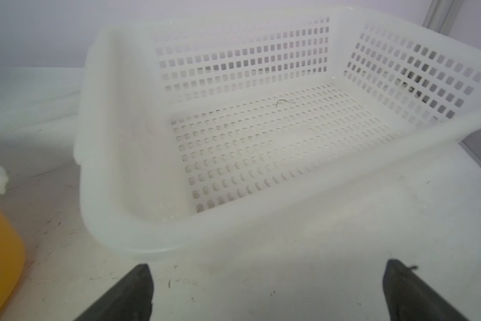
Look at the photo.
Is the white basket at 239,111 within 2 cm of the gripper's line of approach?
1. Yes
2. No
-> 2
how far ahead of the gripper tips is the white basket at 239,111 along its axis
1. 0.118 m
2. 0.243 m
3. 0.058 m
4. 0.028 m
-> 2
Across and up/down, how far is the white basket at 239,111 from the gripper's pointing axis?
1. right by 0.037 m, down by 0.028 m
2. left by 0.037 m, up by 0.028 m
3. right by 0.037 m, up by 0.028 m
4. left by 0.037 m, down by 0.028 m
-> 4
